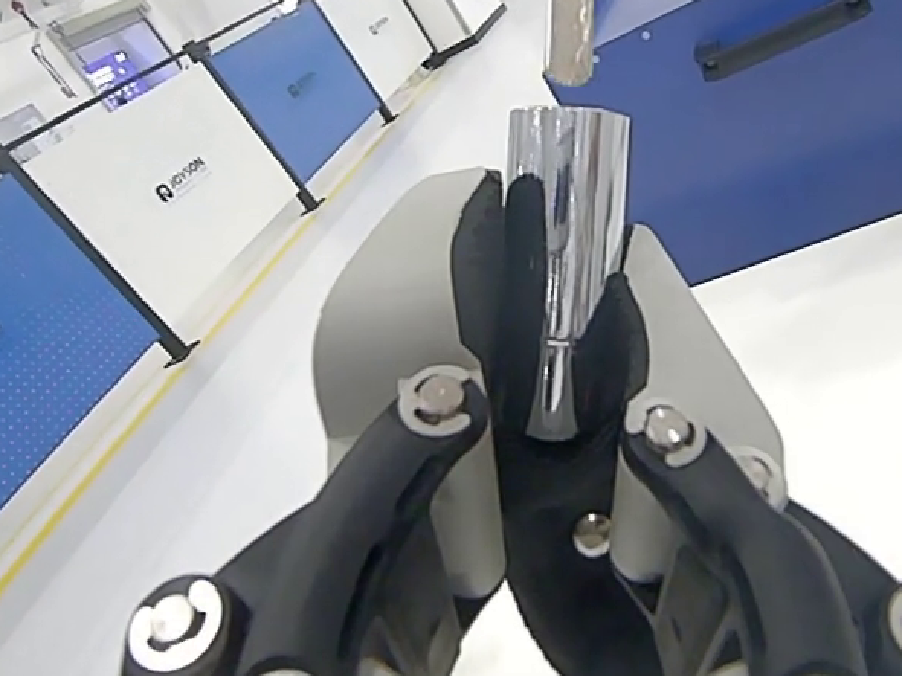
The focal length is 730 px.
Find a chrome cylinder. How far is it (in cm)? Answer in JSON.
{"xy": [579, 151], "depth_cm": 10.7}
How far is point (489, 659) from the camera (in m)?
0.391
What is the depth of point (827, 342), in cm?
51.6
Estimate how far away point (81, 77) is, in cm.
517.1
